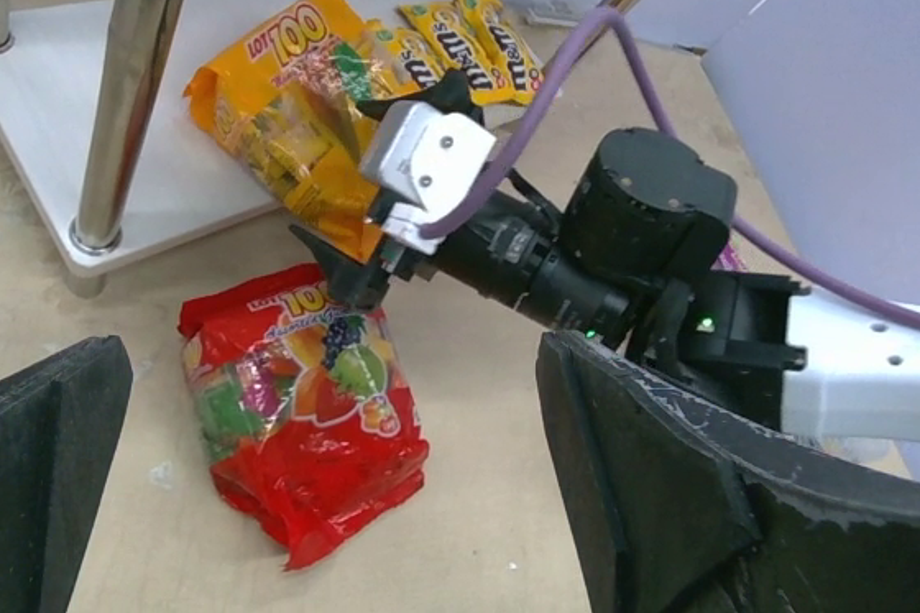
- Which way should the camera pan to bring the red bag near 296,382 to the middle of the frame: left or right?
A) left B) right
- A
- If this image were projected onto a see-through screen, is the red bag near 296,382 on the left or right for viewers behind the screen?
A) left B) right
- B
